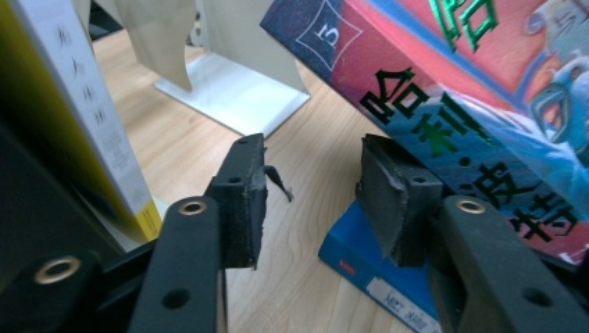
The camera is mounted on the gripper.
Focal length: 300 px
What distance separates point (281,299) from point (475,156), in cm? Around 13.2cm.
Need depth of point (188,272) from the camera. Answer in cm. About 5.5cm from the camera.
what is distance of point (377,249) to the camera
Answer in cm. It's about 16.7cm away.
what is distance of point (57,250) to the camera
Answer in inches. It's roughly 4.4in from the lens.
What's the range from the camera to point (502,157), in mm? The camera is 91mm from point (502,157).
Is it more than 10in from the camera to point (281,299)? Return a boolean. false
